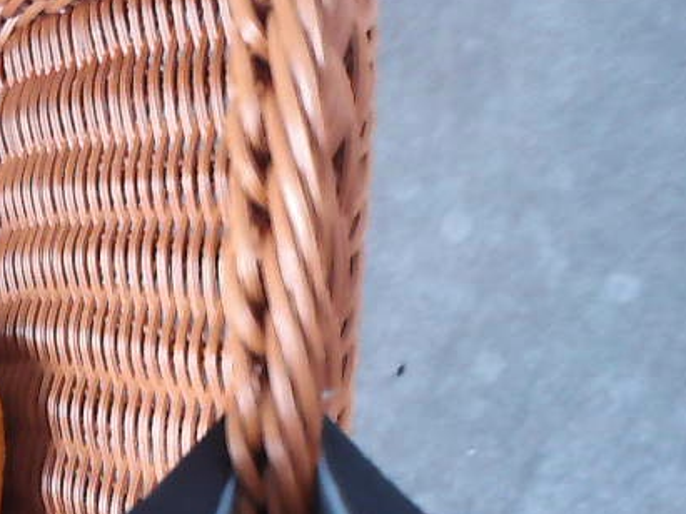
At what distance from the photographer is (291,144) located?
0.111 meters

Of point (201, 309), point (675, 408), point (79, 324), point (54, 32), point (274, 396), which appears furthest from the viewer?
point (675, 408)

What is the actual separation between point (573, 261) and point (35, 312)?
188mm

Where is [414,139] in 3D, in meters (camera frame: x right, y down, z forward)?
(0.028, -0.047, 0.305)

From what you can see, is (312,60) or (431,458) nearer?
(312,60)

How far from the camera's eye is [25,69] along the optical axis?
0.247 m

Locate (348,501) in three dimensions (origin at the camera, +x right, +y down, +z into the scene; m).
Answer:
(0.001, 0.031, 0.096)

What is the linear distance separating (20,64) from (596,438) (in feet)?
0.778

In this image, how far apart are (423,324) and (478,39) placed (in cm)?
11.4

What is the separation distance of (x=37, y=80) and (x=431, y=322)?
0.166 metres

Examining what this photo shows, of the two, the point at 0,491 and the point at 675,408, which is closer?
the point at 0,491

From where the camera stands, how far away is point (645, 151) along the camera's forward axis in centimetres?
28.2

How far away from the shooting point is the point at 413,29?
12.27 inches

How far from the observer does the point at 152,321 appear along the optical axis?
7.84 inches

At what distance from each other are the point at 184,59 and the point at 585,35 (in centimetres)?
16.1

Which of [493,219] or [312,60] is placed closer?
[312,60]

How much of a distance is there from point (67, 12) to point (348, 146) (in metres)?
0.145

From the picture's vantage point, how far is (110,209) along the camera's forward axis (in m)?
0.215

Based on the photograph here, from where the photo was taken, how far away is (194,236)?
7.70 inches

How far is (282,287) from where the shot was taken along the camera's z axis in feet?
0.358

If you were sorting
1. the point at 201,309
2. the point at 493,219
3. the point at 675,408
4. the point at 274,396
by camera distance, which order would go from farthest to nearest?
1. the point at 493,219
2. the point at 675,408
3. the point at 201,309
4. the point at 274,396

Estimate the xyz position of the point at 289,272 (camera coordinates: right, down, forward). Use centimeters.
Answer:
(-0.8, 0.2, 10.9)

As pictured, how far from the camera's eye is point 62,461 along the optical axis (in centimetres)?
21.3
